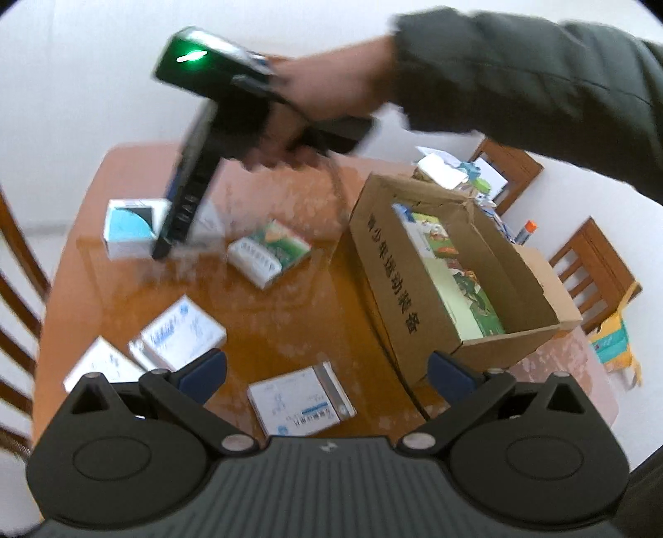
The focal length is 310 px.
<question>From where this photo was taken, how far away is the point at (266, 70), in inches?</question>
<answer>6.3 in</answer>
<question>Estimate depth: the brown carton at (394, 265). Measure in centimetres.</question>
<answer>37.1 cm</answer>
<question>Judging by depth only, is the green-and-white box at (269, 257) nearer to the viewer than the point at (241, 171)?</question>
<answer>yes</answer>
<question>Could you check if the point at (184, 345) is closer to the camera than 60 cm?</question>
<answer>yes</answer>
